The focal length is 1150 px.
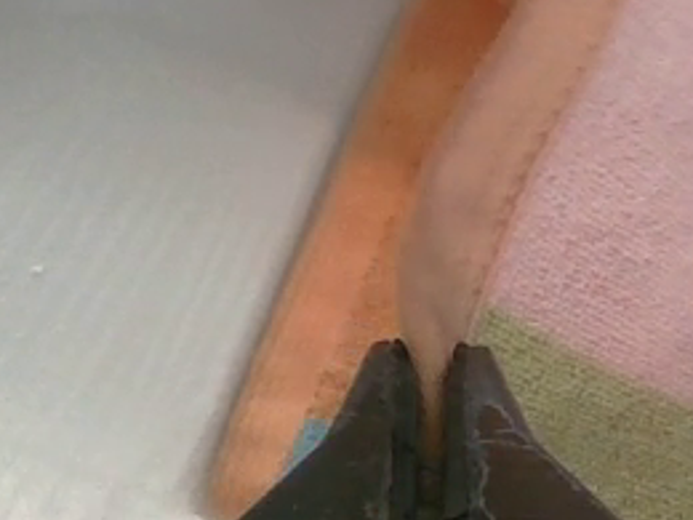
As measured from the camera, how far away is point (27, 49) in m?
0.16

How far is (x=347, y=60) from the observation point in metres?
0.18

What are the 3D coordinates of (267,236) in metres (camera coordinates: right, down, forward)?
(-0.012, -0.004, 0.183)

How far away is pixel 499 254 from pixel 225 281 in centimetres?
4.4

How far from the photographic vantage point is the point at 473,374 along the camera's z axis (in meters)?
0.13

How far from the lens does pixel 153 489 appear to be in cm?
19.1

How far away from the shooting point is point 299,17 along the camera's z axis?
173 mm

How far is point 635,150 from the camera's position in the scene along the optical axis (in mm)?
178

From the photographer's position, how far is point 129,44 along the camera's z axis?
6.58 inches

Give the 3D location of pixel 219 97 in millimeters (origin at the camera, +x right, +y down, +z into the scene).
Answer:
(-19, -25, 174)

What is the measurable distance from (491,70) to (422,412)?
0.07m

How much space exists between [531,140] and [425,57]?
23 millimetres

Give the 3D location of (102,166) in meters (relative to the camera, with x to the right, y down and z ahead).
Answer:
(-0.035, -0.014, 0.172)

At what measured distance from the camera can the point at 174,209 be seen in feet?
0.58

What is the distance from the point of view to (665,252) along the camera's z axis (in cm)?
18.5

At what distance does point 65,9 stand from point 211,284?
4.7cm
